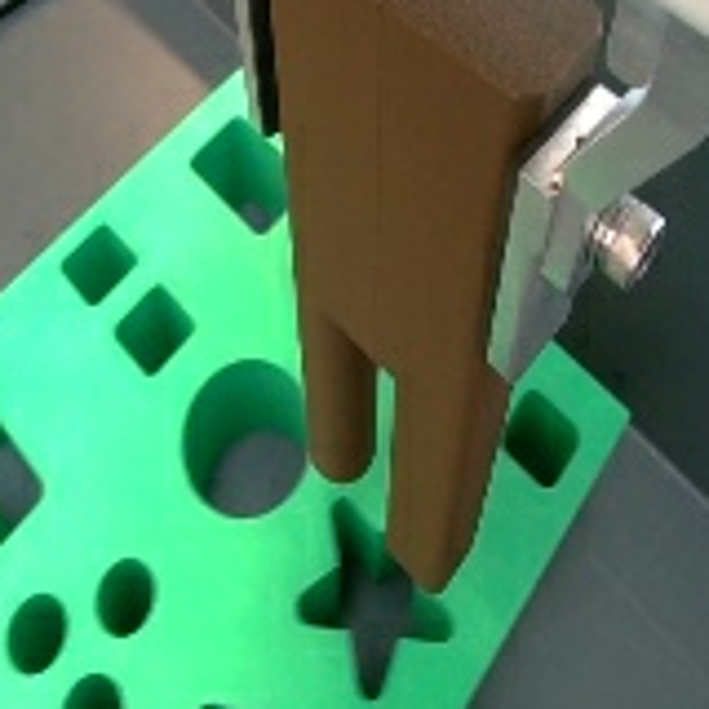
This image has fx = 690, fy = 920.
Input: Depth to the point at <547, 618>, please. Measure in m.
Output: 0.299 meters
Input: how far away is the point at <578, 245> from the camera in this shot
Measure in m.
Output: 0.108 meters
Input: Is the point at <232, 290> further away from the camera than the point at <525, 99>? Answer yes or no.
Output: yes
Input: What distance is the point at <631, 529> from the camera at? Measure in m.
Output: 0.314 meters
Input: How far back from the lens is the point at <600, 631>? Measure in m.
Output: 0.297 meters
